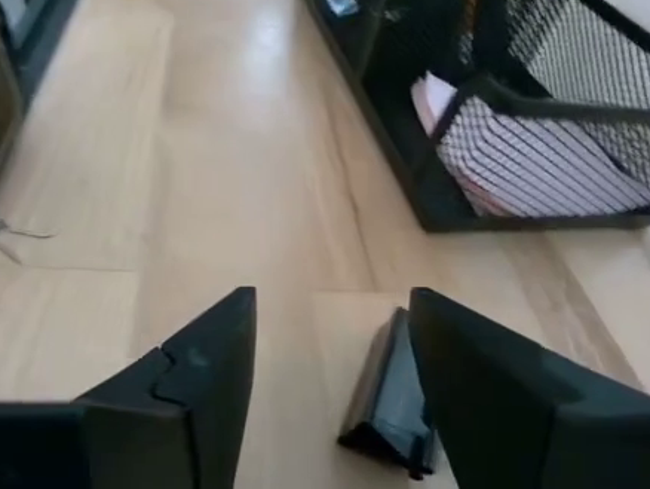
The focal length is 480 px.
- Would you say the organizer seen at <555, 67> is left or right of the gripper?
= right
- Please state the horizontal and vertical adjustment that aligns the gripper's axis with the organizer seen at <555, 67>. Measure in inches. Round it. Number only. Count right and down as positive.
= 5, -2
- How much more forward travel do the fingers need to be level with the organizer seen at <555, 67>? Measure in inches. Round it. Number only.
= 6
